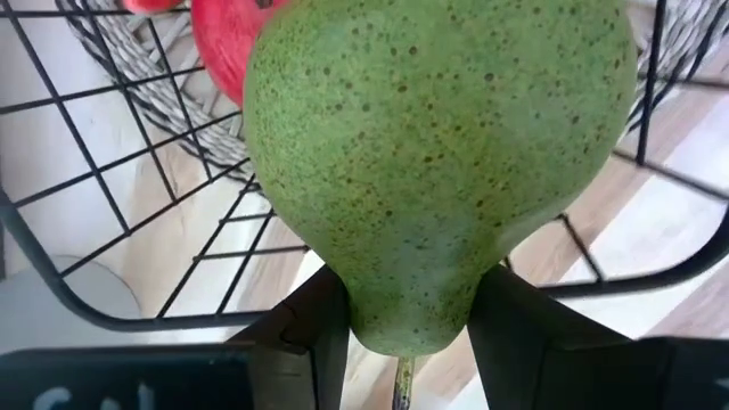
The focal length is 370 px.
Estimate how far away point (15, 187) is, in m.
0.269
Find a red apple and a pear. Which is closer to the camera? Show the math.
Red apple: pixel (229, 21), depth ≈ 13.3 cm
Pear: pixel (436, 109), depth ≈ 6.0 cm
Comparison: 6.0 < 13.3
Closer: pear
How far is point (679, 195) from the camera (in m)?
0.230
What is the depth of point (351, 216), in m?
0.071
